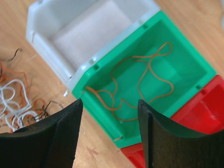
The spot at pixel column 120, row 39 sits 20.7 centimetres from the camera.
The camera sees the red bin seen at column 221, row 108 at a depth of 23.7 centimetres.
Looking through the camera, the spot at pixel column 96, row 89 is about 26.9 centimetres away.
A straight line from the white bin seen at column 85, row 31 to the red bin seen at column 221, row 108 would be 27.3 centimetres long.
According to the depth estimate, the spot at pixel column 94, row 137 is 27.4 centimetres from the camera.
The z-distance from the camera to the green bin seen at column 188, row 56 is 21.5 centimetres.
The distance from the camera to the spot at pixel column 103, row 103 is 25.4 centimetres.
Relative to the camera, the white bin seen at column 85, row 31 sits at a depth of 28.6 centimetres.
